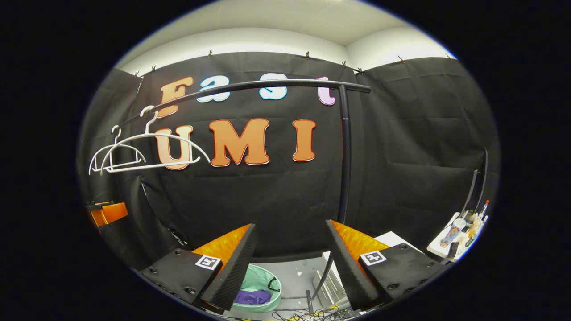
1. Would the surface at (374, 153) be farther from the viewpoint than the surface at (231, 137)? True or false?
true
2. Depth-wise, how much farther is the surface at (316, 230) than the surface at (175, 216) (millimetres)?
about 336 mm
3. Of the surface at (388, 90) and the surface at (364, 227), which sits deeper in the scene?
the surface at (364, 227)
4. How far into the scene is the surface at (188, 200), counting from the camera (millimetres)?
about 810 mm
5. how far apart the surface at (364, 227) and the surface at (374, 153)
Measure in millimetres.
about 788 mm
